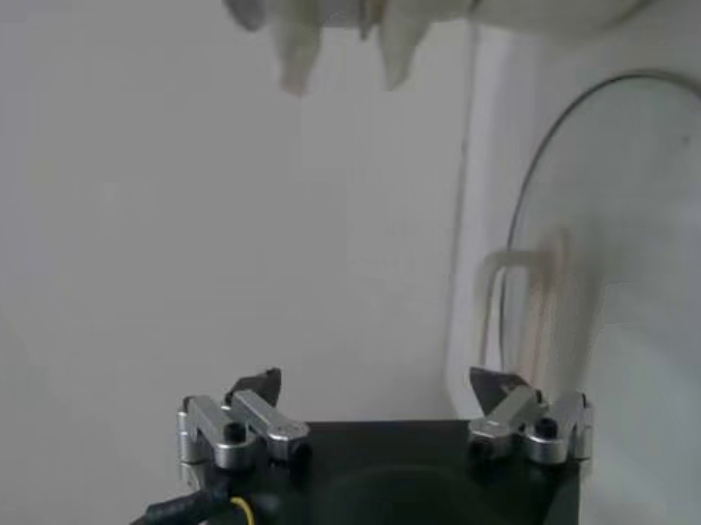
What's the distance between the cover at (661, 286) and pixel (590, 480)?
13.5 cm

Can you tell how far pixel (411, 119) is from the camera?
60.1 cm

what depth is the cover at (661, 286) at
22.8 cm

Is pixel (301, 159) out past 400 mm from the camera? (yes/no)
Yes

